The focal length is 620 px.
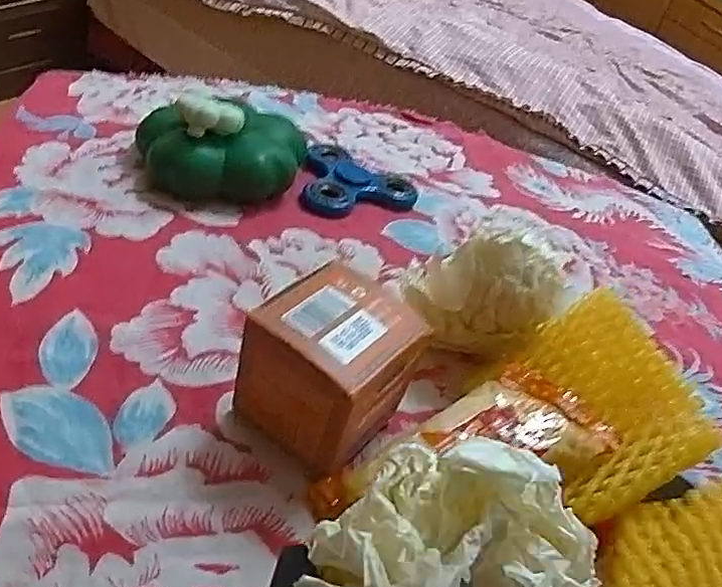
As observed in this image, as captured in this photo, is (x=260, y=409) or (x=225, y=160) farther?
(x=225, y=160)

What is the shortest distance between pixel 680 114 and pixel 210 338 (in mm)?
1215

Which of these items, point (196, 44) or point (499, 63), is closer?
point (499, 63)

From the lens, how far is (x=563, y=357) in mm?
232

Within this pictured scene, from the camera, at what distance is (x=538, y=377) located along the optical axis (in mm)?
227

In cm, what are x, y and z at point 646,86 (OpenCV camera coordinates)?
(62.6, -49.1, 124.0)

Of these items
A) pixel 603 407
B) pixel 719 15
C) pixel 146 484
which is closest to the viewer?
pixel 146 484

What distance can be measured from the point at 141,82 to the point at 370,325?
1.062 feet

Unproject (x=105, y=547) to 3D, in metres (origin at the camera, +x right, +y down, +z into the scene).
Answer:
(-0.079, 0.074, 0.164)

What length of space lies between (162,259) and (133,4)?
1391 mm

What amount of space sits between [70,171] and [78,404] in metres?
0.164

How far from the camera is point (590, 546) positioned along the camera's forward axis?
0.114m

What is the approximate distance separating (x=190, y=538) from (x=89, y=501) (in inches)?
1.39

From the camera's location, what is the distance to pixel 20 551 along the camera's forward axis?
0.154 m

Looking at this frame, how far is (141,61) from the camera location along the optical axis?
1.430m

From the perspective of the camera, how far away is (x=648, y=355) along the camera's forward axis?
22.2 centimetres

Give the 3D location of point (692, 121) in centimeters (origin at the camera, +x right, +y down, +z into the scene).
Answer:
(67.4, -38.7, 112.4)

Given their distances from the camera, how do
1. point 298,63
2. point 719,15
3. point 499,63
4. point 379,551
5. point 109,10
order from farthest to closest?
point 719,15
point 109,10
point 298,63
point 499,63
point 379,551

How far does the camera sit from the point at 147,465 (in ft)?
0.625

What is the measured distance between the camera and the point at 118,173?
31.8 cm

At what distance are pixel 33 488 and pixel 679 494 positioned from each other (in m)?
0.228

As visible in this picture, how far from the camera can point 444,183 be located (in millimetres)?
403

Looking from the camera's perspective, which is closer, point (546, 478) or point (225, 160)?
point (546, 478)
